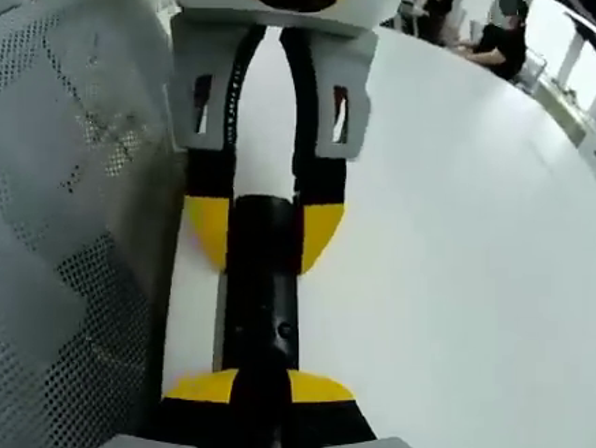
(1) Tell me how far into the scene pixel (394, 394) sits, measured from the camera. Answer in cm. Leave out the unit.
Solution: 14.2
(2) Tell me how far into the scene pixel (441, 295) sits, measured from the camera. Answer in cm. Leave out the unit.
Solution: 18.6
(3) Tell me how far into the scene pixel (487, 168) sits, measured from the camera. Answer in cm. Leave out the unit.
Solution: 30.6
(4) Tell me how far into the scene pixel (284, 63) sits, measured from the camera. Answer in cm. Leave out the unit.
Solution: 34.5
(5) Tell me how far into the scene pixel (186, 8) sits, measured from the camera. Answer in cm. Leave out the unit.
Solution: 8.7
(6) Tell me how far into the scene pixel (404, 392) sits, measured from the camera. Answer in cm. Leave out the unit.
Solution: 14.3
